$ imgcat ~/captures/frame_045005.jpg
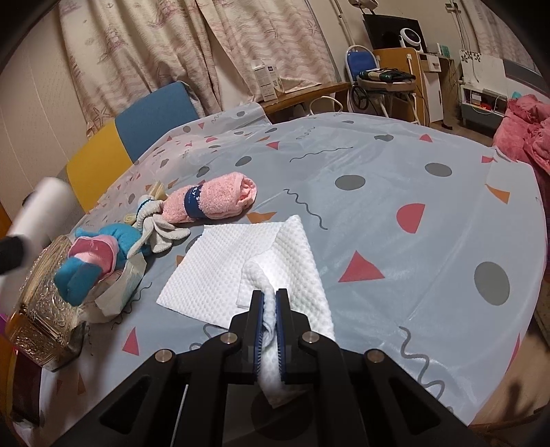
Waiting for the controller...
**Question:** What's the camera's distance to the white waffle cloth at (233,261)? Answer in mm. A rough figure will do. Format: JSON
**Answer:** {"value_mm": 168}

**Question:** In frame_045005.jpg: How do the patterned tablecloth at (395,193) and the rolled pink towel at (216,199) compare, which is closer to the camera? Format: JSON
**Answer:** {"value": "patterned tablecloth"}

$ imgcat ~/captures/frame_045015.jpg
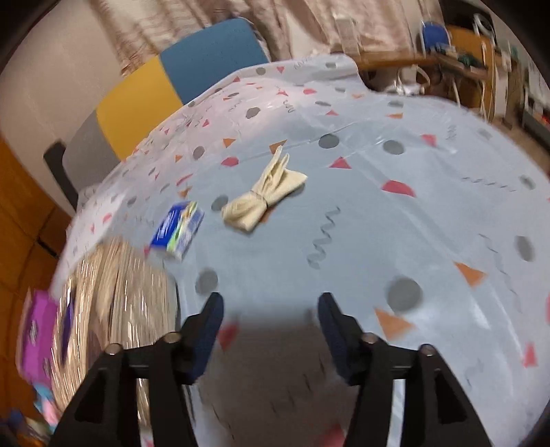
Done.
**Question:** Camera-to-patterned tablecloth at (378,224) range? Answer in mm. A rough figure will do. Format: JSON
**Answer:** {"value_mm": 182}

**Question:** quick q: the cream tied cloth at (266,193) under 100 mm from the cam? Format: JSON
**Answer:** {"value": false}

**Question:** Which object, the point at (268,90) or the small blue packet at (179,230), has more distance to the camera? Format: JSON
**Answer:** {"value": "point at (268,90)"}

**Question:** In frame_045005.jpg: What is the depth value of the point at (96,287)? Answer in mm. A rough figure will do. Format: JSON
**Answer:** {"value_mm": 156}

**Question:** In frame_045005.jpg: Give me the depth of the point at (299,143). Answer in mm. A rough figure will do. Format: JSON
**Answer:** {"value_mm": 329}

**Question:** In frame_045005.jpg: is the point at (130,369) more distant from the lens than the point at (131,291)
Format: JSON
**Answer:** {"value": false}

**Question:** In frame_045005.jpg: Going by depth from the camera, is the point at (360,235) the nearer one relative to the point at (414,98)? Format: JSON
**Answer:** {"value": true}

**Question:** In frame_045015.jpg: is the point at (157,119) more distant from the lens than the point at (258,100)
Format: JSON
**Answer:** {"value": true}

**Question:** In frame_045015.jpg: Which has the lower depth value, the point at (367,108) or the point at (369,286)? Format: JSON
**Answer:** {"value": "point at (369,286)"}

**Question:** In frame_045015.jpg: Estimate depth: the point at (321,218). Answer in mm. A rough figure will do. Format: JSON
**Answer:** {"value_mm": 210}

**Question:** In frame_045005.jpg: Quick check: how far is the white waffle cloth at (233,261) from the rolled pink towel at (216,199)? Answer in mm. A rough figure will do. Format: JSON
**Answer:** {"value_mm": 77}

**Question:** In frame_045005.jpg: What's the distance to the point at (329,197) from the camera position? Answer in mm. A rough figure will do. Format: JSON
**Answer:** {"value_mm": 192}

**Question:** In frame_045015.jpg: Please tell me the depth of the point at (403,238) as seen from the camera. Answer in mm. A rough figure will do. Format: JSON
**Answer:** {"value_mm": 164}

